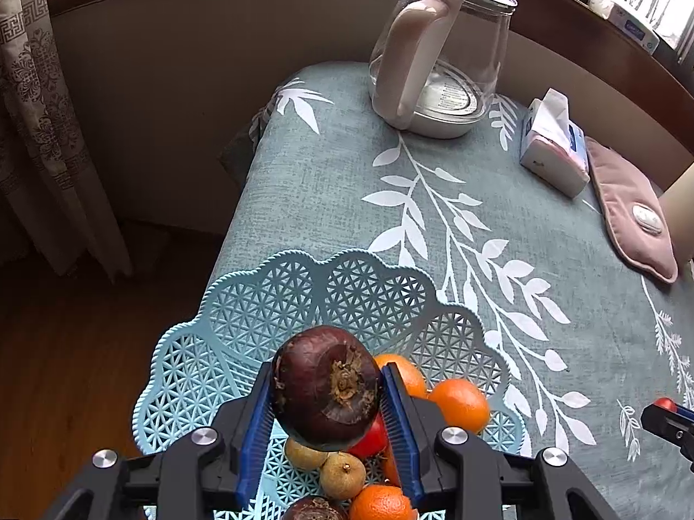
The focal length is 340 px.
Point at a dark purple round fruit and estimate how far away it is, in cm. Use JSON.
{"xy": [325, 375], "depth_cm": 10.2}
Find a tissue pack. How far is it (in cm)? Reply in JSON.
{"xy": [552, 143], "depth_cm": 31.3}
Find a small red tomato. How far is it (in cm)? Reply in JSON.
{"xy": [374, 447], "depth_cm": 17.9}
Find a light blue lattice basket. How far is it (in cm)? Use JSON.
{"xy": [206, 360], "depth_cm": 17.5}
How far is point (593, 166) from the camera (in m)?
0.365
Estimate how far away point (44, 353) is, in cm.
82.3
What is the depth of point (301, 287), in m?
0.202
